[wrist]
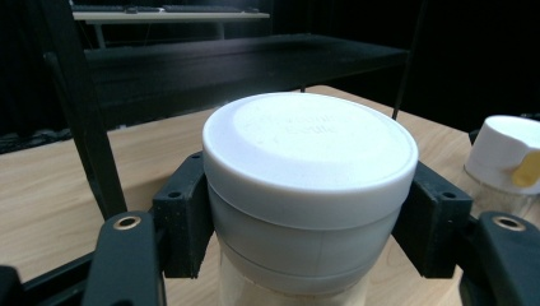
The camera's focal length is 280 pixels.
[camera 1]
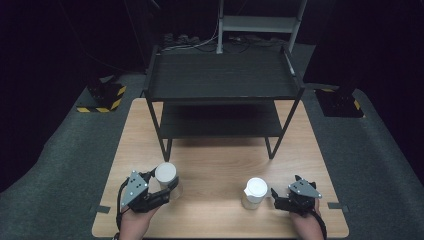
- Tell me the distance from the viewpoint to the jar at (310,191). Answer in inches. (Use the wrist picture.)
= 2.3
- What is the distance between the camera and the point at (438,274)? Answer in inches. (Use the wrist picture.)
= 2.9
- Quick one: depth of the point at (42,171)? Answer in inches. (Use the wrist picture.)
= 15.4
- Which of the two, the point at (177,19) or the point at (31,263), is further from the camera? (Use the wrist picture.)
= point at (177,19)
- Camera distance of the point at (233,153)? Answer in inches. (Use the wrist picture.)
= 2.7
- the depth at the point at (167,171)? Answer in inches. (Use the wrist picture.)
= 15.8
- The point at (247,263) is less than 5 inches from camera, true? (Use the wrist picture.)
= yes
